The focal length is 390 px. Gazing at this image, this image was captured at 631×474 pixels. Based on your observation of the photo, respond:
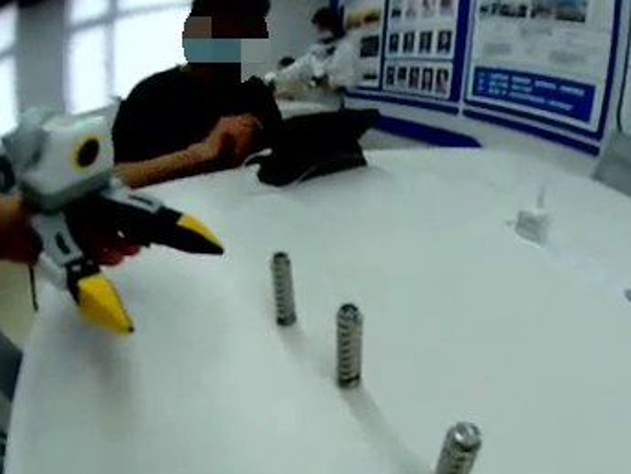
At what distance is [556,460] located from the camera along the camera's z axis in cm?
16.1

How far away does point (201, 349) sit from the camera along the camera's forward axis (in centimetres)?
27.3

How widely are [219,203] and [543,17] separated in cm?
238.8

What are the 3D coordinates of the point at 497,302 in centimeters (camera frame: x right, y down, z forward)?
(16.1, 5.4, 31.4)

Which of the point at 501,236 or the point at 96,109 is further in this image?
the point at 96,109

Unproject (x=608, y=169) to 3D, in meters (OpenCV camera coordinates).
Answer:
(1.377, -0.413, 1.487)

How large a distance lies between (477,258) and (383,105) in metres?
3.598

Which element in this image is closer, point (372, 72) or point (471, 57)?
point (471, 57)

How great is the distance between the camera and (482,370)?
0.777 ft

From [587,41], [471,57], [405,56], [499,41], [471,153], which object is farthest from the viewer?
[405,56]

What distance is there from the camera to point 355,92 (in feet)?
13.617

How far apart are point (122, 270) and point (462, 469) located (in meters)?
0.396

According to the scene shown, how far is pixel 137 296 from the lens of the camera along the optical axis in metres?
0.348

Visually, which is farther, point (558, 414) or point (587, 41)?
point (587, 41)

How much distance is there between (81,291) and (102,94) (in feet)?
14.188

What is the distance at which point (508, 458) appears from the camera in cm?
16.8

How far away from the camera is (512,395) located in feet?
0.695

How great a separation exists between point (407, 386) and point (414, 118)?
3.364m

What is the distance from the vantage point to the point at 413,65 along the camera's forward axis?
3.162 metres

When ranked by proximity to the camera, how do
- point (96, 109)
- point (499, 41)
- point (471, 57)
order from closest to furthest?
point (499, 41) → point (471, 57) → point (96, 109)

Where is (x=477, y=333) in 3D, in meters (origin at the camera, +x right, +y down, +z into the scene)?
(0.125, 0.073, 0.275)

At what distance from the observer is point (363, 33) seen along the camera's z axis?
150.42 inches

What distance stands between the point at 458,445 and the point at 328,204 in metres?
0.446
